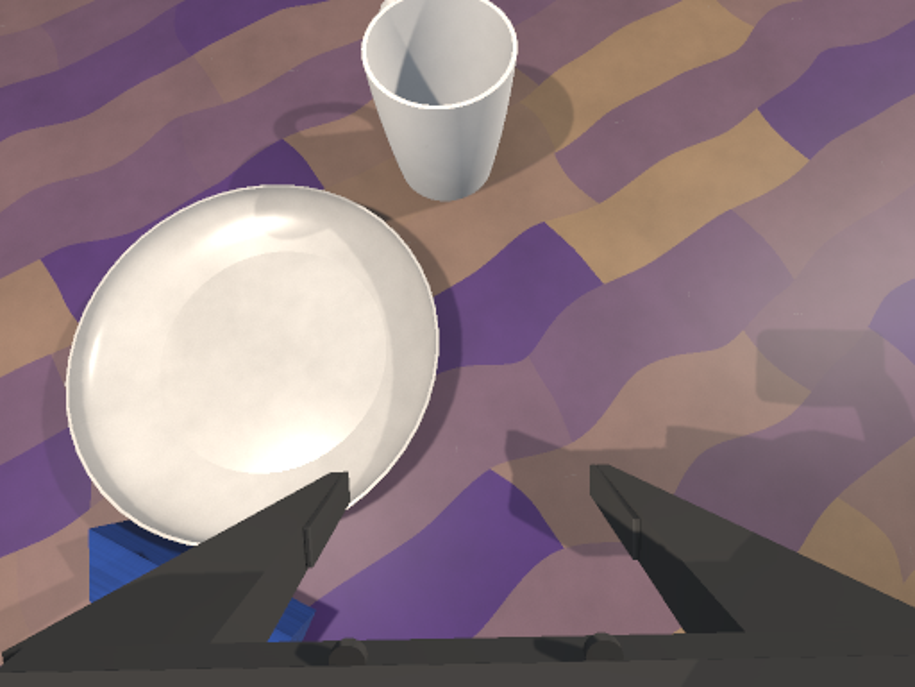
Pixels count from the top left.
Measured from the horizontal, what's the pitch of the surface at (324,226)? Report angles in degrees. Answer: around 26 deg
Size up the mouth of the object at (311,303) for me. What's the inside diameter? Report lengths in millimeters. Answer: around 223 millimeters
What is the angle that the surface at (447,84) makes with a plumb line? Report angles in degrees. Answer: around 6 deg
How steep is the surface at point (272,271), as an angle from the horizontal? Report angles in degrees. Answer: around 0 deg
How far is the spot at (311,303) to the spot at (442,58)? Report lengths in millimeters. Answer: around 188 millimeters
